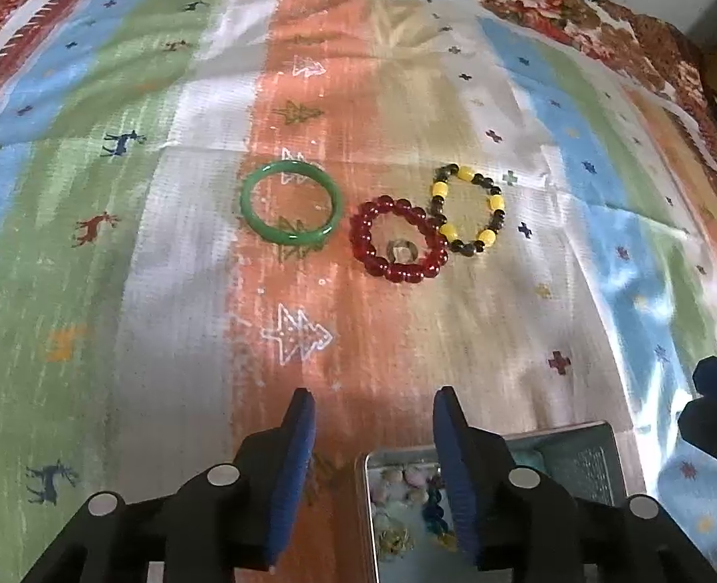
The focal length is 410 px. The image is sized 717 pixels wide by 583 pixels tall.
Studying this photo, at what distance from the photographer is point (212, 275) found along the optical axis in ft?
0.79

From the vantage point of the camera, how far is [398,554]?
18.7 cm

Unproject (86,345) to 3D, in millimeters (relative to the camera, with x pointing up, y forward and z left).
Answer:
(-30, 196, 156)

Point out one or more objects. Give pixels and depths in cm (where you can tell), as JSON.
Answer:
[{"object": "green bangle", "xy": [291, 212]}, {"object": "cloth", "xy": [32, 261], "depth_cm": 20.9}]

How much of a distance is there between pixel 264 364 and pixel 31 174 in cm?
24.2

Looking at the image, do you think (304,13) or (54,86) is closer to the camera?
(54,86)

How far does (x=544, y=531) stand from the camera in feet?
0.19

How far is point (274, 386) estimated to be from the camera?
219mm

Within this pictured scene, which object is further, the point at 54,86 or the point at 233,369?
the point at 54,86

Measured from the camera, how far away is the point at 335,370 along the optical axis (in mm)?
234

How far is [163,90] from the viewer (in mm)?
302

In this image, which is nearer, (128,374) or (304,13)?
(128,374)

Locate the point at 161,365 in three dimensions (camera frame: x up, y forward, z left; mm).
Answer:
(-40, 204, 108)

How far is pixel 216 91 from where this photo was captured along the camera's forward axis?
0.32 m

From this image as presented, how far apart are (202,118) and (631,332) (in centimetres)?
41.5

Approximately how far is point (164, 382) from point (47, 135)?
0.24m

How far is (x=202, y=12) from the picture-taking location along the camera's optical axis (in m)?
0.38

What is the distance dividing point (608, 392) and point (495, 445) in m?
0.24
